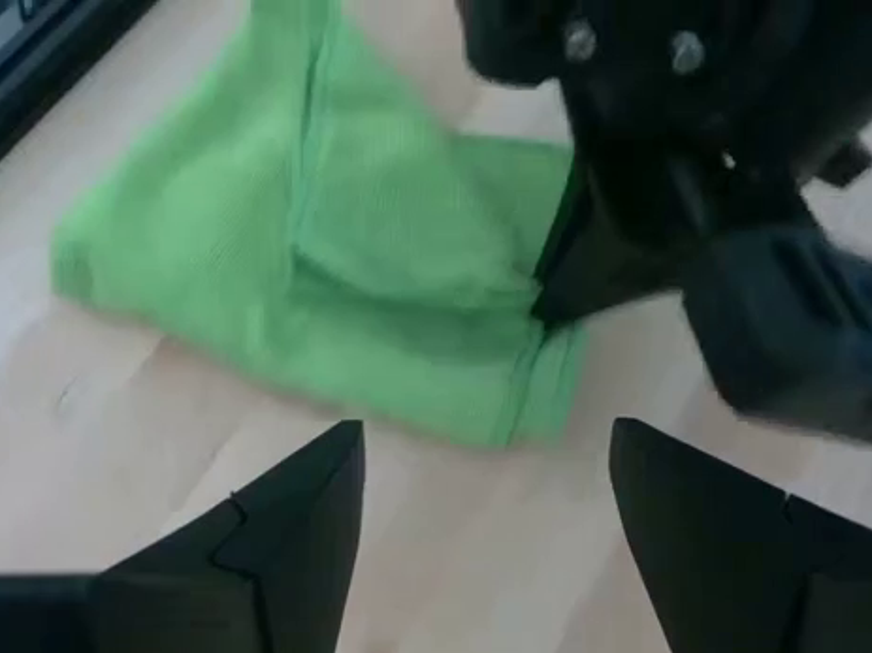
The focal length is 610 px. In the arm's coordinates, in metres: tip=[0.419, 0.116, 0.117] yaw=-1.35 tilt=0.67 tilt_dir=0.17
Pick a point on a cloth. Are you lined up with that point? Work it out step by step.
Cloth: pixel (307, 228)
Going straight down, the gripper lands at: (452, 500)
Error right in the picture ≈ -0.055 m
Error up in the picture ≈ 0.099 m
Picture right, in the arm's axes = (cos(yaw), sin(yaw)) = (cos(-1.35), sin(-1.35)) = (0.219, -0.976)
Picture up, in the arm's axes = (-sin(yaw), cos(yaw)) = (0.976, 0.219)
Move = error right × picture right + error up × picture up = -0.055 × (0.219, -0.976) + 0.099 × (0.976, 0.219) = (0.085, 0.075) m
New position = tip + move = (0.419, 0.116) + (0.085, 0.075) = (0.504, 0.191) m
Distance to move = √(0.085² + 0.075²) = 0.113 m
Lined up (within 0.02 m)? 0.113 ≥ 0.02, so no
